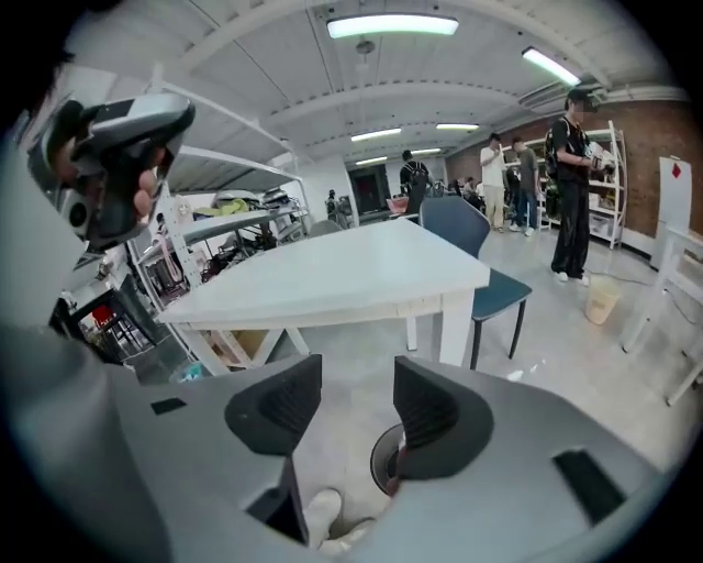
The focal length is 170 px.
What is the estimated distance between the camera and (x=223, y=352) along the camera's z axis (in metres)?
0.860

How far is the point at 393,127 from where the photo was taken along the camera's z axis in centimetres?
358.8

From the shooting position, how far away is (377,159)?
5122 millimetres

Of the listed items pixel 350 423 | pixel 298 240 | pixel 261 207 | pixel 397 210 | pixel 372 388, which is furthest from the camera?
pixel 397 210

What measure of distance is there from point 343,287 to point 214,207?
1.431 m

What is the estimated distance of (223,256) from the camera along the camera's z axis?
45.73 inches

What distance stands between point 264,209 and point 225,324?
1.327m

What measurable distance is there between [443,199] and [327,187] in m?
5.530

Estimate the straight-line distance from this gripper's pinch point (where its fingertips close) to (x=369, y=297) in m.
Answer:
0.114

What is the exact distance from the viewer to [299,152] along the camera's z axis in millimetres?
4020

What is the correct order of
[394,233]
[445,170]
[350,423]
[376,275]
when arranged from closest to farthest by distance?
[376,275] < [394,233] < [350,423] < [445,170]

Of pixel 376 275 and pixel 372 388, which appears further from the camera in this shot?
pixel 372 388

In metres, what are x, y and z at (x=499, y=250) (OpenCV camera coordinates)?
(2.055, -0.370, 1.959)

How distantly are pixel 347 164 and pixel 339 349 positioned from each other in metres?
6.163

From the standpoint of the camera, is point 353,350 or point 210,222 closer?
point 210,222

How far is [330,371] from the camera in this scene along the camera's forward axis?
940mm

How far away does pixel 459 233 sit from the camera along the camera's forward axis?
799 mm

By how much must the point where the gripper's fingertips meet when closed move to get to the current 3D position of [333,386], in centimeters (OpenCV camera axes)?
(-12.6, 57.4, 72.9)

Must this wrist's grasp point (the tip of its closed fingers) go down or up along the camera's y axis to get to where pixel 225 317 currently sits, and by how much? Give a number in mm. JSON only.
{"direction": "down", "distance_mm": 26}

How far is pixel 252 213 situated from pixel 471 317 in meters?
1.429

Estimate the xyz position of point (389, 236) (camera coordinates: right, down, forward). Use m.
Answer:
(0.091, -0.110, 0.457)

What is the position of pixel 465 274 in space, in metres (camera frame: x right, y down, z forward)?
(0.136, -0.002, 0.188)

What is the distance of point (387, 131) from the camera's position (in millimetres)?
3190

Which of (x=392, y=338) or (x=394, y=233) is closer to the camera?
(x=394, y=233)

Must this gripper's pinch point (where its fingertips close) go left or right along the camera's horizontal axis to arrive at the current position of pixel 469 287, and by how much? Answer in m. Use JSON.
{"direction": "right", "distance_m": 0.153}

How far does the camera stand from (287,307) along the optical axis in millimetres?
233

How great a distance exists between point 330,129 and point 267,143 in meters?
2.724
